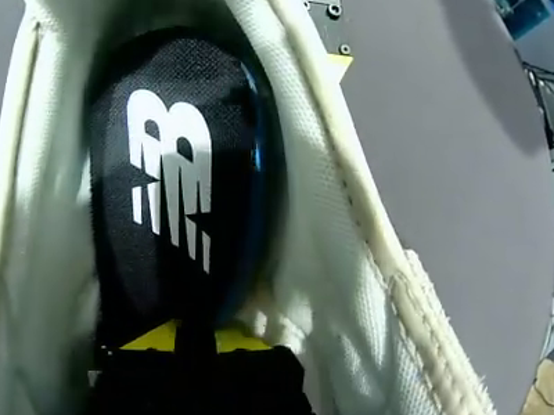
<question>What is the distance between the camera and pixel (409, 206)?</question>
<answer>Depth: 4.9 inches.</answer>
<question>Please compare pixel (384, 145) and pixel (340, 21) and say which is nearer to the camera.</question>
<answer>pixel (340, 21)</answer>
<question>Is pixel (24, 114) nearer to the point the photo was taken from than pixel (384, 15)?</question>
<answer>Yes</answer>
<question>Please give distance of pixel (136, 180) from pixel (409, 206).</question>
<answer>Somewhere around 4.5 inches.</answer>
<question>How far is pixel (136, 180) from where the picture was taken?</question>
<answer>Roughly 3.4 inches.</answer>
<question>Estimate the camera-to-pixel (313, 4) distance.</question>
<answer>Approximately 3.4 inches.</answer>
